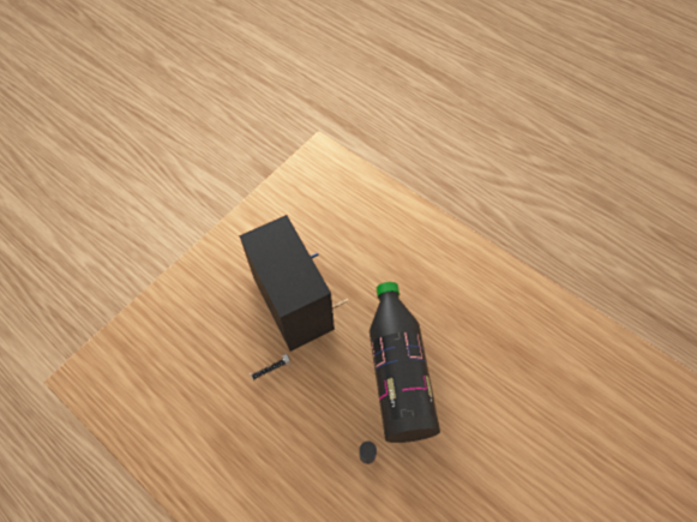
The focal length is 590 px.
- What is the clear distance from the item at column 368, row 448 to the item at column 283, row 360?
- 13 centimeters
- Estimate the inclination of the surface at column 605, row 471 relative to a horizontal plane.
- 0 deg
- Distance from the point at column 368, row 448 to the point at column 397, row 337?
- 13 centimeters
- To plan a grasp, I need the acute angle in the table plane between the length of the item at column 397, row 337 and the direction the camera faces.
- 5 deg
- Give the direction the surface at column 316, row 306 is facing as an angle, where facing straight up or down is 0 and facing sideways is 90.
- 89 deg
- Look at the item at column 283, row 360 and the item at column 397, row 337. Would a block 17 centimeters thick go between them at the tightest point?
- no
